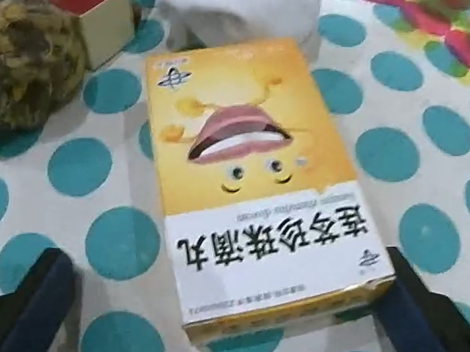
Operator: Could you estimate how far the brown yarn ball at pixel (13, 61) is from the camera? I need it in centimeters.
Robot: 12.1
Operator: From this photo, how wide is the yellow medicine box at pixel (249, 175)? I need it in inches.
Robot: 2.0
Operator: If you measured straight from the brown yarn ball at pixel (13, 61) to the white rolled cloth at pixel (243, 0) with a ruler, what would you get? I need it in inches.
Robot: 3.1
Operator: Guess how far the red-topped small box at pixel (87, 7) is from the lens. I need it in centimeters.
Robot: 15.2
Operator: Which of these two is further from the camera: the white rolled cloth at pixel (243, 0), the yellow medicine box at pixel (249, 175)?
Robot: white rolled cloth
